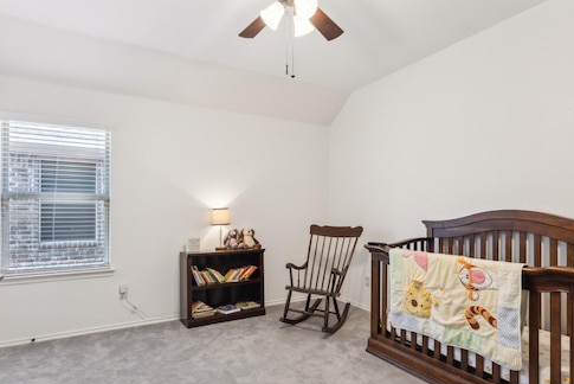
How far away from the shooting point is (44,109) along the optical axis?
3083 mm

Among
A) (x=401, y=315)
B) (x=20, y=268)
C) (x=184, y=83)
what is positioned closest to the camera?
(x=401, y=315)

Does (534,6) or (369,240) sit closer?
(534,6)

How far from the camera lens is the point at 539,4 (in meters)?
2.59

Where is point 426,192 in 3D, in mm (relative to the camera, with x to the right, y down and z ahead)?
(1343, 15, 3355)

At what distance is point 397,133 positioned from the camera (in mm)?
3701

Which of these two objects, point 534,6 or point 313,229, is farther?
point 313,229

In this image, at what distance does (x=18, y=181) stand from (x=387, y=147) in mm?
3616

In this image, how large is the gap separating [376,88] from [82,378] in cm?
386

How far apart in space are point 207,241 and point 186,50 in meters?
1.94

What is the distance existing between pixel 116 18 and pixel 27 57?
938 millimetres

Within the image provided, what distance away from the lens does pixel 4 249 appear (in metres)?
2.87

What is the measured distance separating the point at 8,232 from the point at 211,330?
2.00 m

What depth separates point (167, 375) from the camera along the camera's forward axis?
231 cm

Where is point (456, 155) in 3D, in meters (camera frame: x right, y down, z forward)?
(1.50, -0.31, 3.12)

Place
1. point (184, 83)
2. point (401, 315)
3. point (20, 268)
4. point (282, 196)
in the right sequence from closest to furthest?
point (401, 315) → point (20, 268) → point (184, 83) → point (282, 196)

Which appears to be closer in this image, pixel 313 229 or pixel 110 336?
pixel 110 336

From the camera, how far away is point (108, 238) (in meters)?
3.29

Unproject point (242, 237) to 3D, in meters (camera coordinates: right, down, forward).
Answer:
(-0.52, 0.53, 3.84)

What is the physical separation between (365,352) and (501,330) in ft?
3.75

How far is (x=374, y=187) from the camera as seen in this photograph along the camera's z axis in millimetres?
3945

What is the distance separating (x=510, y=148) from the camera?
107 inches

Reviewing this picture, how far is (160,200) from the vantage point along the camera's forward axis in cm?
355
